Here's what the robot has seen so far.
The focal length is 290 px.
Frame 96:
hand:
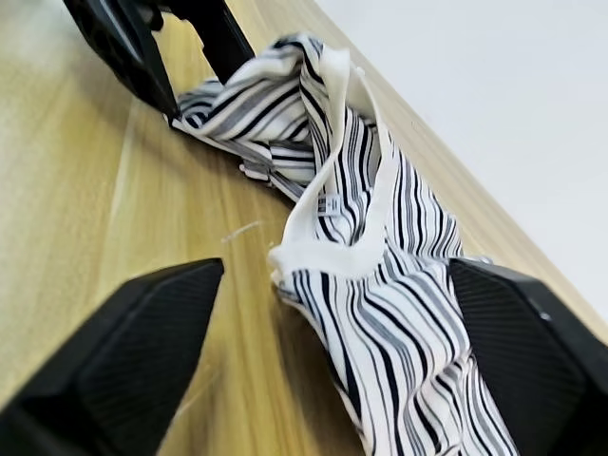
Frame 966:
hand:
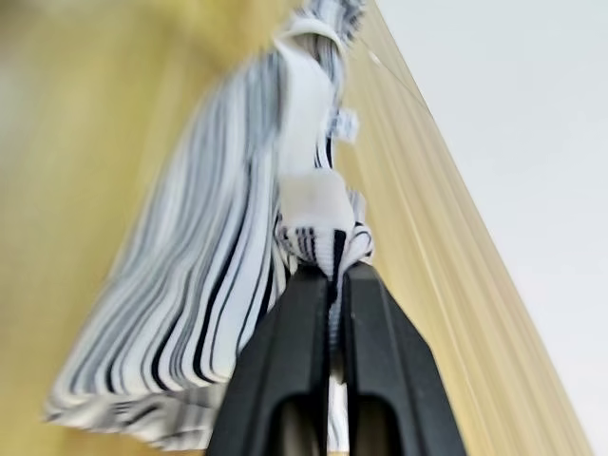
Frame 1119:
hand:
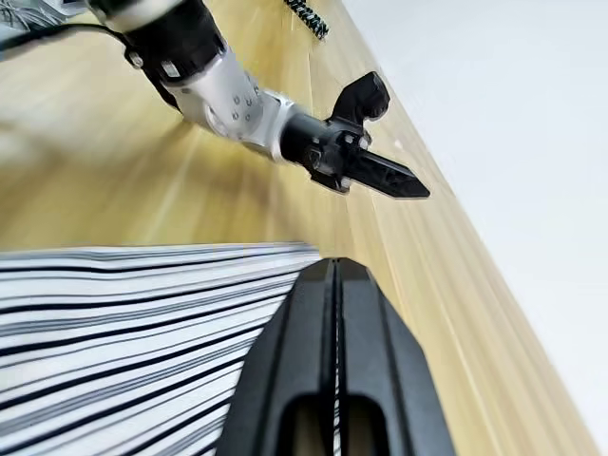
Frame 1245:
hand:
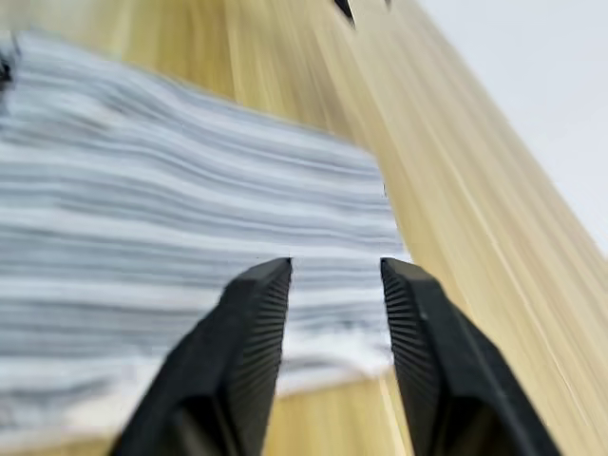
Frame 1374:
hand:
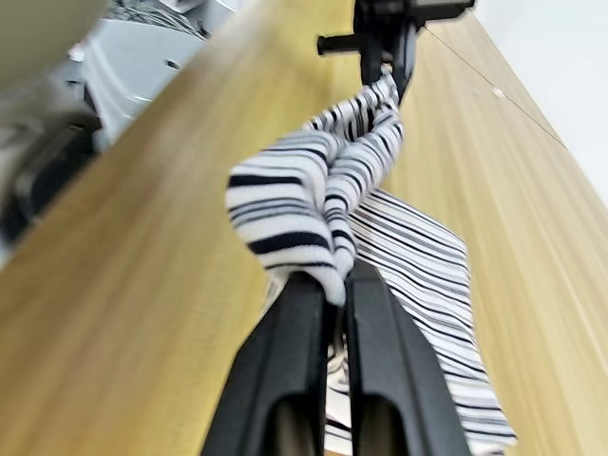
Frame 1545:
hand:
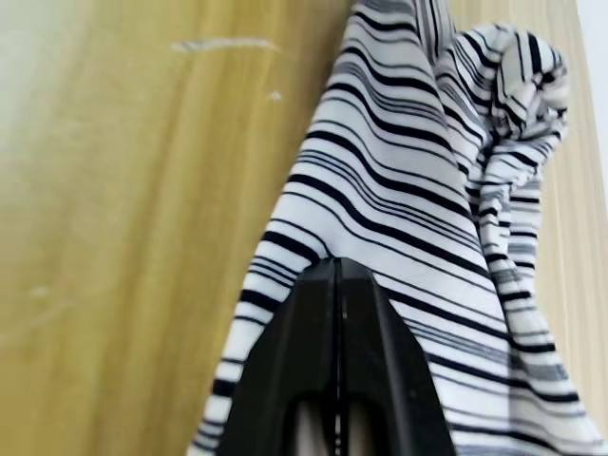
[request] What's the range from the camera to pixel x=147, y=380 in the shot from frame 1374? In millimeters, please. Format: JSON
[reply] {"estimate_mm": 142}
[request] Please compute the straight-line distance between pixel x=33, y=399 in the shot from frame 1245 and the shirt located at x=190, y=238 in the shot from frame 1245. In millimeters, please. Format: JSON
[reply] {"estimate_mm": 103}
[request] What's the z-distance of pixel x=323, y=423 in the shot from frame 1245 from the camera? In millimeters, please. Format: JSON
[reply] {"estimate_mm": 174}
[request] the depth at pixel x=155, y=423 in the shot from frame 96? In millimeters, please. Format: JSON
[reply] {"estimate_mm": 64}
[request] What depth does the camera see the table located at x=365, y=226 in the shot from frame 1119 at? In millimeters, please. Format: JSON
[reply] {"estimate_mm": 428}
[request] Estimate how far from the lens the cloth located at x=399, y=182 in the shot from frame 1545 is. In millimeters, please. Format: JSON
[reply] {"estimate_mm": 114}
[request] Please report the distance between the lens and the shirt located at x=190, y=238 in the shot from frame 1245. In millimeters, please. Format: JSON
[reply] {"estimate_mm": 184}
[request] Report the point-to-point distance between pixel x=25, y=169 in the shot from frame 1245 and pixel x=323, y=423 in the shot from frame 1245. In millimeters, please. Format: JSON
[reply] {"estimate_mm": 219}
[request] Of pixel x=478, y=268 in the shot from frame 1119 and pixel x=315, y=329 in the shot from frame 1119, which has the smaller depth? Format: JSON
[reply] {"estimate": "pixel x=315, y=329 in the shot from frame 1119"}
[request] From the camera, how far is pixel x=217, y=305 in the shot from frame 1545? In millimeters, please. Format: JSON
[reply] {"estimate_mm": 85}
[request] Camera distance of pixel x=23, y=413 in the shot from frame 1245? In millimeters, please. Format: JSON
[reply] {"estimate_mm": 112}
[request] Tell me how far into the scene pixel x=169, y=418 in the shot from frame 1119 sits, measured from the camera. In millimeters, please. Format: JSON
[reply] {"estimate_mm": 162}
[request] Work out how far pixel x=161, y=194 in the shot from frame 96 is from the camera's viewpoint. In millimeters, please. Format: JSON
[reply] {"estimate_mm": 151}
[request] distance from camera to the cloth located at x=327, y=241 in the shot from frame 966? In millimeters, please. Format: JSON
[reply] {"estimate_mm": 81}
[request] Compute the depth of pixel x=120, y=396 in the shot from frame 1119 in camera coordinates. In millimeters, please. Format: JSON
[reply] {"estimate_mm": 153}
